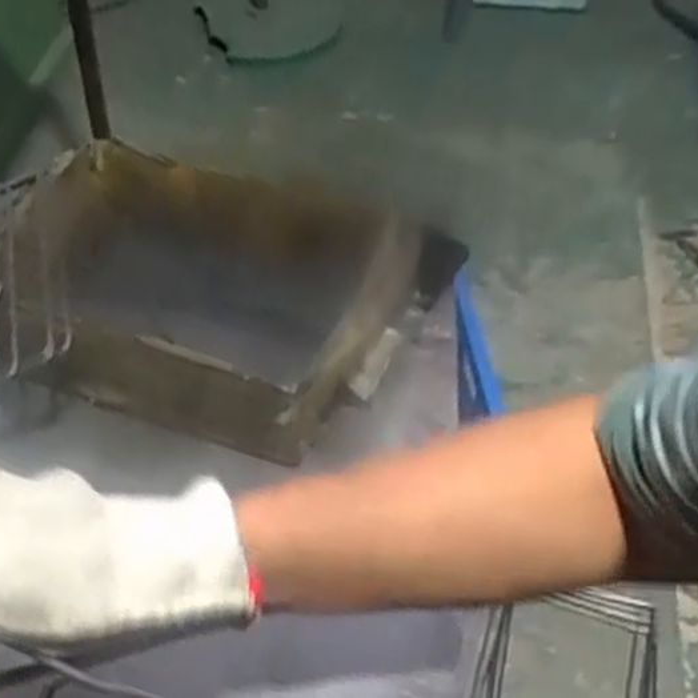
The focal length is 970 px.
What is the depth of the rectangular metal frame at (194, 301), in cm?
64.0
